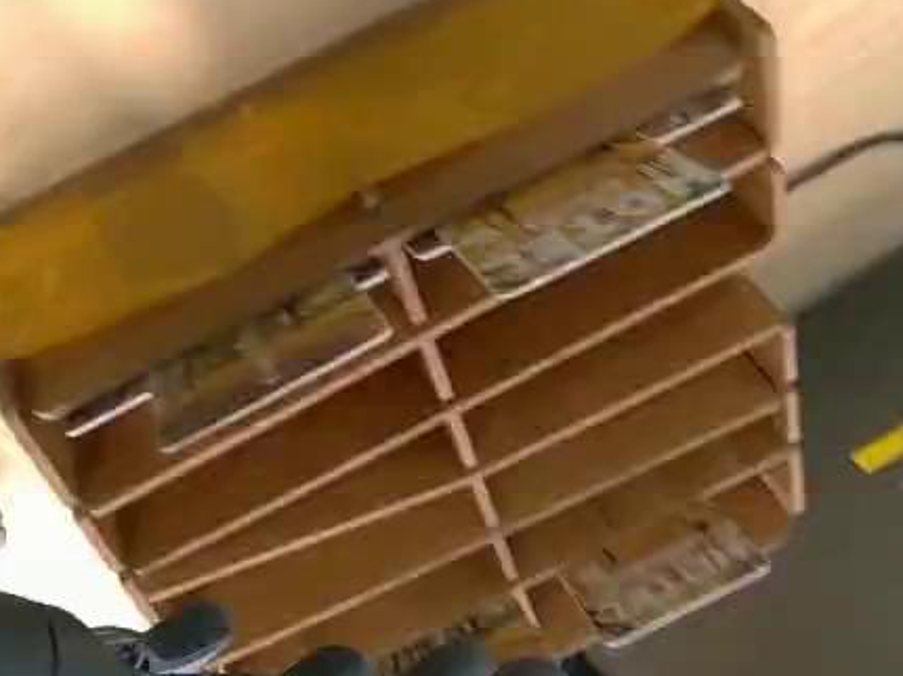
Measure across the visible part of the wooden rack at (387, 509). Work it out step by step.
Physical size ≈ 20.1 cm
Opposite edges: (132, 589), (743, 276)
Size in the image = sqrt((743 - 132)^2 + (589 - 276)^2) = 687 px
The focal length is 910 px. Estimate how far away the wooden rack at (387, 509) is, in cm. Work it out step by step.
Depth = focal length * physical size / size in the image = 910 * 20.1 / 687 = 26.6 cm
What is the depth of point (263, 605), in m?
0.285
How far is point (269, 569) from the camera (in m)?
0.287
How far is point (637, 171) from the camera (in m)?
0.212
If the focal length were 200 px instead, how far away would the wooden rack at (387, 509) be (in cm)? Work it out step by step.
Depth = focal length * physical size / size in the image = 200 * 20.1 / 687 = 5.9 cm
